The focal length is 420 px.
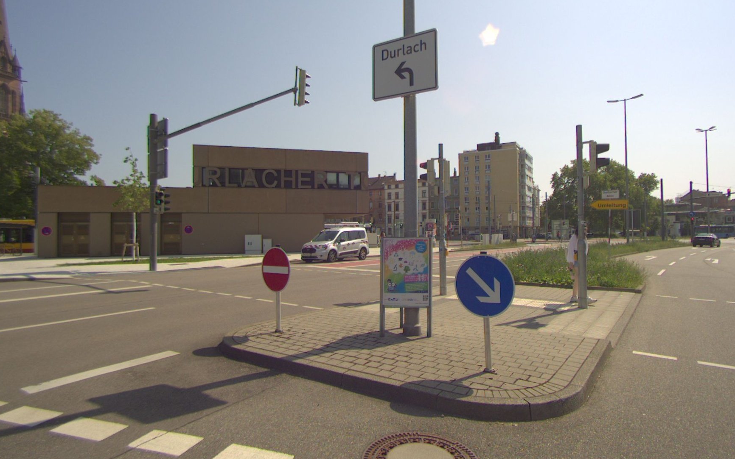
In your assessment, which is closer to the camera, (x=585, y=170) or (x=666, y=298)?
(x=585, y=170)

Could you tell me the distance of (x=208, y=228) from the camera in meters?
30.1

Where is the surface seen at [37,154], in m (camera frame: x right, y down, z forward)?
(-51.65, -11.43, 66.85)

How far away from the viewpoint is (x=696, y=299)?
30.1 feet

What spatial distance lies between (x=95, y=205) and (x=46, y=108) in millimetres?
53999

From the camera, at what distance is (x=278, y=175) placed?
3157 cm

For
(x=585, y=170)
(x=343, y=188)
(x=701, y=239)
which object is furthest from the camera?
(x=701, y=239)

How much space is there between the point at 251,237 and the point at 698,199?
50488 mm

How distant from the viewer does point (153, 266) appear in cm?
1736

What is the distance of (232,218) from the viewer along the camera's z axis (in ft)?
99.9

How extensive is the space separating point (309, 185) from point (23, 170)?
185ft

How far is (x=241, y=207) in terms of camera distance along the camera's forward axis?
3062 centimetres

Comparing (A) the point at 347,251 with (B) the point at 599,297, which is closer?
(B) the point at 599,297

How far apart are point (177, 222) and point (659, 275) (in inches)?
1107

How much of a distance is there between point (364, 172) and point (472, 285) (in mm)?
29535

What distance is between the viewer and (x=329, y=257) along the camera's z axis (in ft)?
70.1

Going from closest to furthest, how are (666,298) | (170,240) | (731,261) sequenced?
(666,298), (731,261), (170,240)

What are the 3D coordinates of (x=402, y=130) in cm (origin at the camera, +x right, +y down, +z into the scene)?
(46, -127, 551)

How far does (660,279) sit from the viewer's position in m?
12.3

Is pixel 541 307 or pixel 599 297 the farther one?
pixel 599 297

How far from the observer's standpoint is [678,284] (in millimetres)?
11550

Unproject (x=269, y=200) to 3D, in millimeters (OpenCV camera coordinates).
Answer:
(-7295, -2102, 31186)

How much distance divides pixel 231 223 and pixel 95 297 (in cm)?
2183
